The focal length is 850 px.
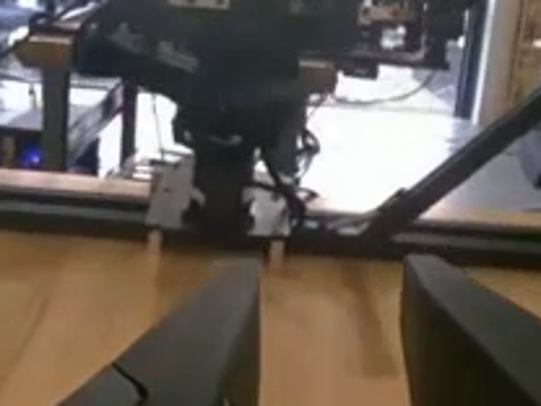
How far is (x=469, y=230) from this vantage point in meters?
0.80

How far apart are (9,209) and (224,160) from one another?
201 mm

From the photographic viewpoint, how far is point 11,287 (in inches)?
25.06

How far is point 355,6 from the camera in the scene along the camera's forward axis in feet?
1.91

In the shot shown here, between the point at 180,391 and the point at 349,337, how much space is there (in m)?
0.55

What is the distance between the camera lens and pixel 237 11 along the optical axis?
59.2cm

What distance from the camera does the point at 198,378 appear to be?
7.3cm

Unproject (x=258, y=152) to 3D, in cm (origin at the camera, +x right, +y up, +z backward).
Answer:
(-1.1, 4.6, -74.9)

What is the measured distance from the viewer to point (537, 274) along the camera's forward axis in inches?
29.82

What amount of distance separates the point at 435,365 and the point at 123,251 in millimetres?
651

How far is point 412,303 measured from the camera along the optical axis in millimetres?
101

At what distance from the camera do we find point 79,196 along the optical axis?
0.80 meters

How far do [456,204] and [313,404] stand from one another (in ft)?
1.41

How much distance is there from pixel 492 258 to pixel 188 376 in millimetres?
720

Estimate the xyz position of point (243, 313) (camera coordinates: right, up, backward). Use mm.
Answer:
(-3, -11, -88)

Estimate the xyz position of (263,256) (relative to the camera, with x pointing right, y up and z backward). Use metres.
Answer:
(-0.006, -0.045, -0.742)

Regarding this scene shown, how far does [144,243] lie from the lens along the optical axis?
75.2 cm

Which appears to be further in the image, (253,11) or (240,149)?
(240,149)

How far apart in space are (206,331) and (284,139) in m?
0.65
